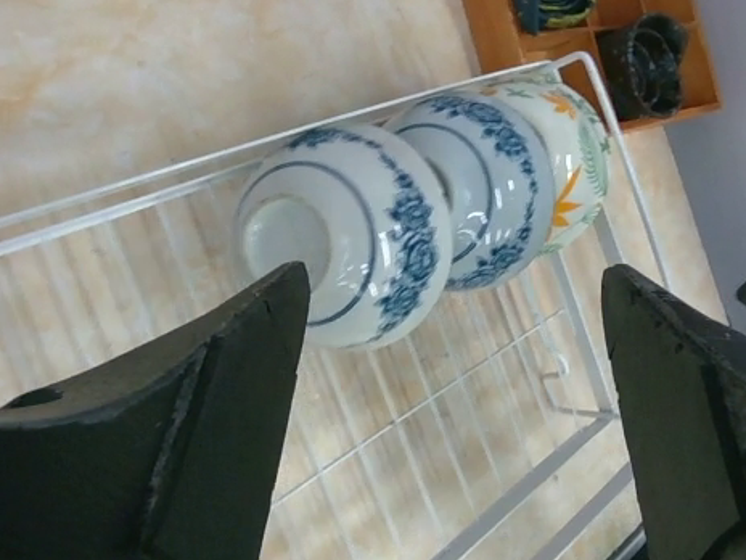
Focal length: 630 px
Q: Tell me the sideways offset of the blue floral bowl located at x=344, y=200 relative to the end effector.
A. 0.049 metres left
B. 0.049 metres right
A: A. 0.049 metres left
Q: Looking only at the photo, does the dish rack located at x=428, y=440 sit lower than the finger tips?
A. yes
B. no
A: A. yes
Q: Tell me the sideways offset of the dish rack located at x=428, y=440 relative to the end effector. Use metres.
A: 0.018 metres left.
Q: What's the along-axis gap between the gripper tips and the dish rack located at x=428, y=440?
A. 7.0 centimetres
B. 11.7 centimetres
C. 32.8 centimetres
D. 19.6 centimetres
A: A. 7.0 centimetres
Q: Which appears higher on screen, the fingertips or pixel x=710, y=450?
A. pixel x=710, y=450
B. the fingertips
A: B. the fingertips
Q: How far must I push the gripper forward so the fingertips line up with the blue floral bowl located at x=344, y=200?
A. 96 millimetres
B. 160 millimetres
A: A. 96 millimetres
